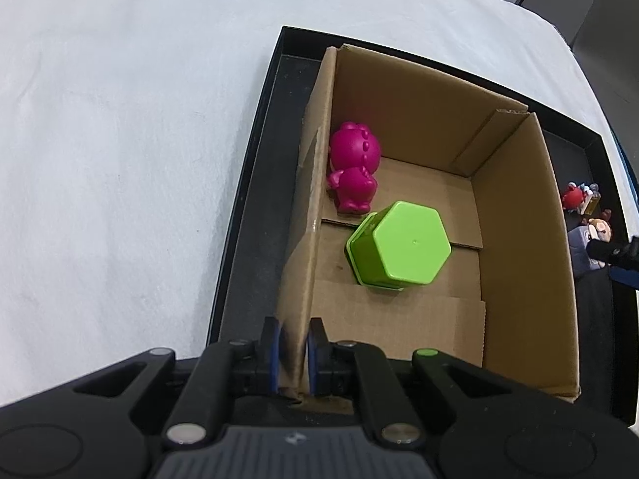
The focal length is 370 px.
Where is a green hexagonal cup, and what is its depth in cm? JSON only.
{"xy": [399, 250], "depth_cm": 19.3}
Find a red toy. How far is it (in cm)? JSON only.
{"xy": [573, 197], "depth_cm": 28.9}
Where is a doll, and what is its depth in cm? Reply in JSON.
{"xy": [600, 229], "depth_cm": 25.8}
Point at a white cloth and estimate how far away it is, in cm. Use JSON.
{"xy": [76, 132], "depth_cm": 26.5}
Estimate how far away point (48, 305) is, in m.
0.210
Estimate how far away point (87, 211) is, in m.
0.240
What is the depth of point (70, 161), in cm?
25.3
